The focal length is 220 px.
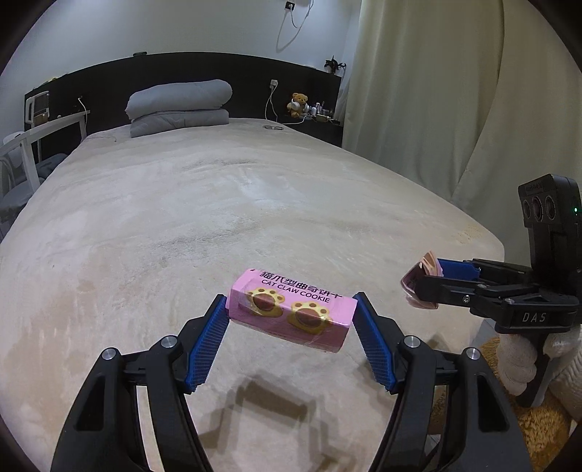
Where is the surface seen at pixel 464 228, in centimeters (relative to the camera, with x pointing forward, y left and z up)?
(56.2, -55.1, 4.5)

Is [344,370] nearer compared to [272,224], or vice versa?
[344,370]

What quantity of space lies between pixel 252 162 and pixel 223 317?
554mm

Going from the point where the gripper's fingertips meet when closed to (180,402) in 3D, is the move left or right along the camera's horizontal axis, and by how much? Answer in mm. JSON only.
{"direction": "left", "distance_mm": 32}

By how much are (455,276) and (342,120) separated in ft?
7.162

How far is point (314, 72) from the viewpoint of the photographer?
1.742 m

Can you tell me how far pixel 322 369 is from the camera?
0.657 feet

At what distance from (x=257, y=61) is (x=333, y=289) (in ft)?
6.522

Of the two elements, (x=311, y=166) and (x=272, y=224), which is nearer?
(x=272, y=224)

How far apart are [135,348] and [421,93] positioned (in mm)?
1810

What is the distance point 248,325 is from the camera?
0.107 metres

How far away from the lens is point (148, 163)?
535 mm

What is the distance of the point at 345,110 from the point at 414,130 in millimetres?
819

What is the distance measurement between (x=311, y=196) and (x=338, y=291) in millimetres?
273

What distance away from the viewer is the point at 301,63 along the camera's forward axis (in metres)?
1.660

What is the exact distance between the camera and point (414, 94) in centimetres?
116.2

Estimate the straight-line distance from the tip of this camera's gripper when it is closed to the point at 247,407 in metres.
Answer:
0.123

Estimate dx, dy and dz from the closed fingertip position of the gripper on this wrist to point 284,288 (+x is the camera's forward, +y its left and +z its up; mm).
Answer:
(-22, 4, 12)

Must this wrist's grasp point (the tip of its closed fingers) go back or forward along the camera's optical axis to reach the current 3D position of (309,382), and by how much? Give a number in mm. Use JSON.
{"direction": "forward", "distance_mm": 57}

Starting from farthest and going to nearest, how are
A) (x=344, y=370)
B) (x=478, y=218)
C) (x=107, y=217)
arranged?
(x=478, y=218) → (x=107, y=217) → (x=344, y=370)

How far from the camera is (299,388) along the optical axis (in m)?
0.182

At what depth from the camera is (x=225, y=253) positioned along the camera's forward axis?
297 millimetres

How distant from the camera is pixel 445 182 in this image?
44.20 inches

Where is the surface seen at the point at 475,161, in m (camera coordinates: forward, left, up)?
(0.914, -1.065, 0.472)

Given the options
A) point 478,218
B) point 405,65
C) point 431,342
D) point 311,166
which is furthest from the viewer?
point 405,65

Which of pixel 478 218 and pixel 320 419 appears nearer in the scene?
pixel 320 419

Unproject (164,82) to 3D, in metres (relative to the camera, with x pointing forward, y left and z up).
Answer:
(1.156, 0.950, 1.190)
